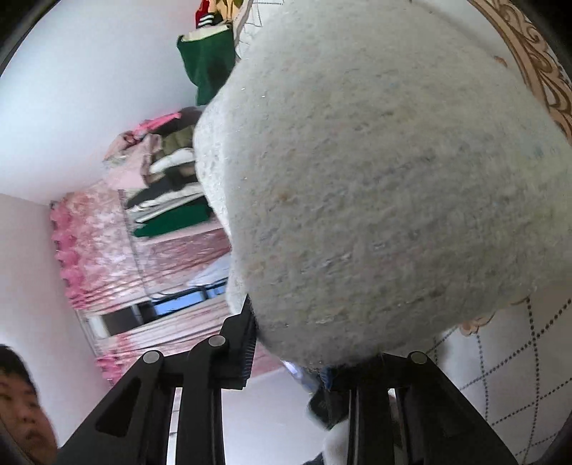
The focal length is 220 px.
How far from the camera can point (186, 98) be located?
1.151 m

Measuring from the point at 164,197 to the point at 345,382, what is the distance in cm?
152.4

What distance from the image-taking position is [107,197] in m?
1.407

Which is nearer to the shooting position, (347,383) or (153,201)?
(347,383)

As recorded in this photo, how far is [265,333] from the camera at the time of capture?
0.311ft

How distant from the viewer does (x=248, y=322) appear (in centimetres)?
9.3

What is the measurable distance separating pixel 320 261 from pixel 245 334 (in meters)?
0.043

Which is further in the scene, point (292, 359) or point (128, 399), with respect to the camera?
point (292, 359)

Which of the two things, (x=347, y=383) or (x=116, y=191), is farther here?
(x=116, y=191)

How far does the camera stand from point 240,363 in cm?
7.1

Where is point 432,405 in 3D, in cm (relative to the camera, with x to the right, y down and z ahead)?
(4.7, 5.1, 4.3)

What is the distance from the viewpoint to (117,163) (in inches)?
50.93

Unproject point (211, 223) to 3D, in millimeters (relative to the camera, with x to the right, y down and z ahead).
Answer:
(-504, -138, 1435)

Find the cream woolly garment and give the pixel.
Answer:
[375, 186]

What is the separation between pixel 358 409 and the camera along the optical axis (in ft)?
0.157

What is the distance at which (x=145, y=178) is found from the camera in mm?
1294

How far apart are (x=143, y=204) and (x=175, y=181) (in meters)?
0.339

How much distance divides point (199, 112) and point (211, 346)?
173.9 centimetres
